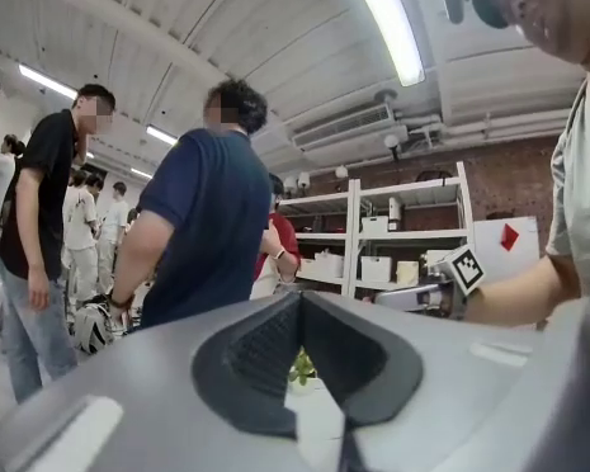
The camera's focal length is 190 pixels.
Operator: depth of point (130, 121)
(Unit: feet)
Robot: Point (130, 121) sits about 7.5 feet away.
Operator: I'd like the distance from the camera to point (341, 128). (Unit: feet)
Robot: 6.3 feet.
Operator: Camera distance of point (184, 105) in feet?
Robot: The camera is 6.7 feet from point (184, 105).
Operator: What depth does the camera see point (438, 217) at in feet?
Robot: Looks like 6.0 feet.
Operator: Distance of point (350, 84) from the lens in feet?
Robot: Estimated at 5.0 feet.
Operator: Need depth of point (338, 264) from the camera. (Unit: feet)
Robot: The camera is 6.2 feet from point (338, 264).
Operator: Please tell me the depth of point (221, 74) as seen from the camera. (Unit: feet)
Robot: The depth is 4.9 feet.
